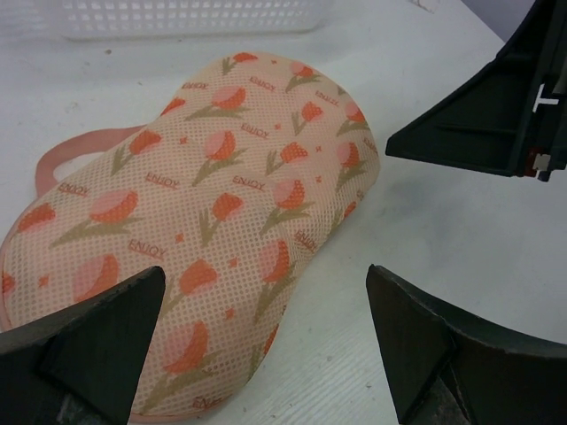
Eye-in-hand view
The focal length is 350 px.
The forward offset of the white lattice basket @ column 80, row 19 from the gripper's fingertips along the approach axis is 24 cm.
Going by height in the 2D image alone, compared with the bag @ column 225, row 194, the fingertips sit lower.
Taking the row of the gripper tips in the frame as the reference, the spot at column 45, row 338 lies below it.
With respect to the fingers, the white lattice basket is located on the left.
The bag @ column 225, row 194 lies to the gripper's left.
